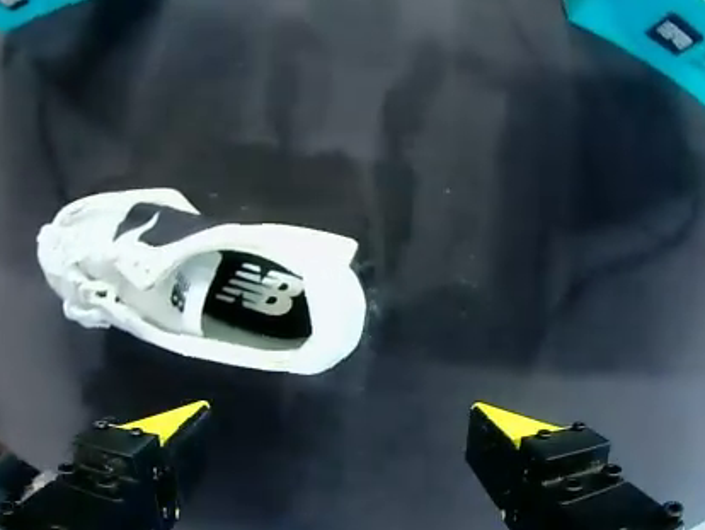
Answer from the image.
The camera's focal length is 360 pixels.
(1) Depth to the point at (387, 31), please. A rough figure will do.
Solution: Around 263 millimeters
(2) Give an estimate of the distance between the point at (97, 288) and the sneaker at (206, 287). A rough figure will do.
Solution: Around 82 millimeters
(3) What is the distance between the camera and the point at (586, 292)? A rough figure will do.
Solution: Around 272 millimeters
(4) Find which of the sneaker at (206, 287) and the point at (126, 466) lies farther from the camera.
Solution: The sneaker at (206, 287)
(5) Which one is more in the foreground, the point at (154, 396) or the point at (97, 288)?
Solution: The point at (97, 288)
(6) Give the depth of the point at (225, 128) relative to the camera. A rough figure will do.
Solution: Around 270 millimeters
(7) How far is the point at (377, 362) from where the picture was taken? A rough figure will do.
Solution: Around 277 millimeters
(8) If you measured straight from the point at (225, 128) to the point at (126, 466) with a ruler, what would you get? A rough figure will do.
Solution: Around 269 millimeters
